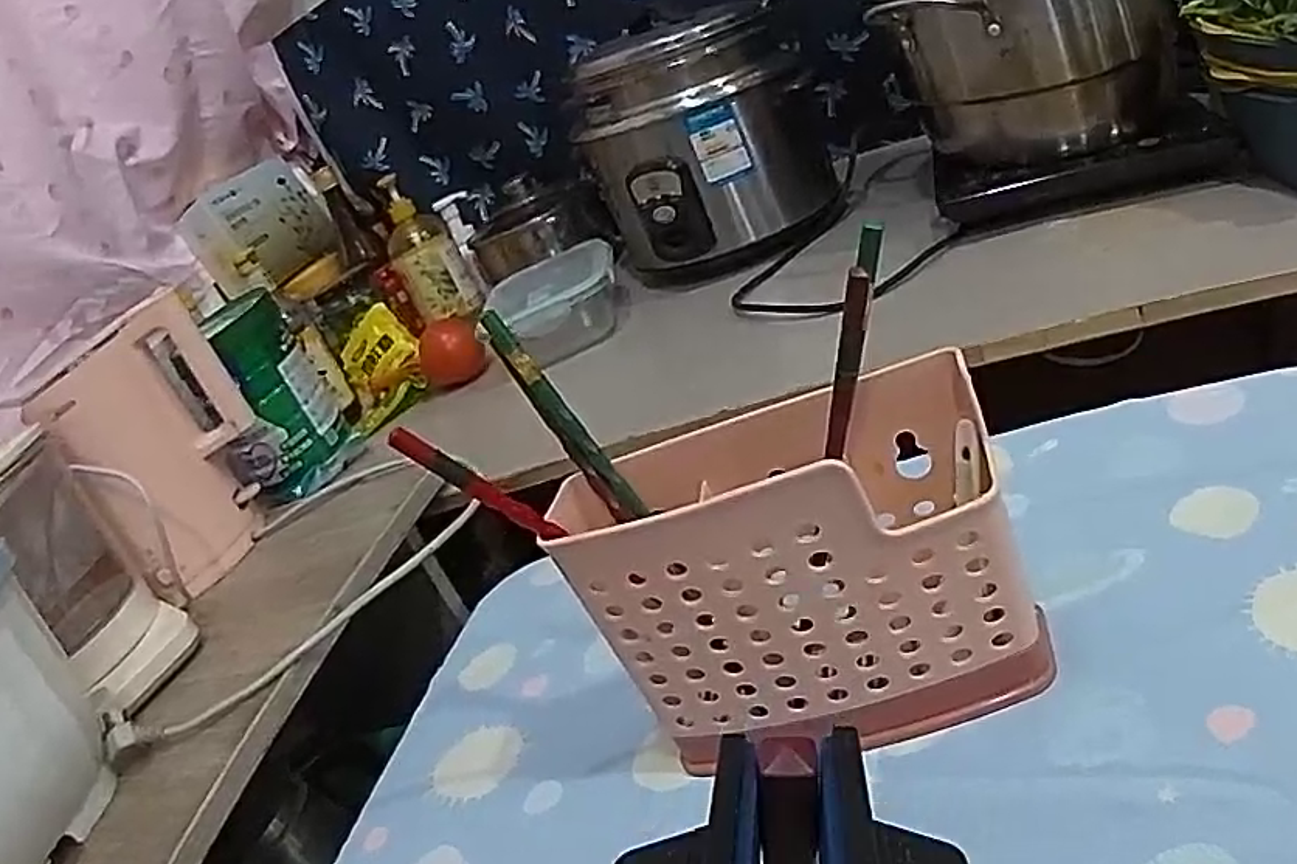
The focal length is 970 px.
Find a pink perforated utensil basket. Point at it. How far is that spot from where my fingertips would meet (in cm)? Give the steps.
Where the fingertips would meet: pixel (799, 794), depth ≈ 12.9 cm
Pink perforated utensil basket: pixel (788, 596), depth ≈ 39.7 cm
Ahead = object depth − fingertip depth = 39.7 − 12.9 = 26.8 cm
Right of the fingertips ≈ -0.2 cm
Down from the fingertips ≈ -0.9 cm
Straight-line distance = √(ahead² + right² + down²) = √(26.8² + (-0.2)² + (-0.9)²) = 26.8 cm
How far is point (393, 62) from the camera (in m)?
1.139
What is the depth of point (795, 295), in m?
0.858
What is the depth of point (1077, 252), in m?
0.725
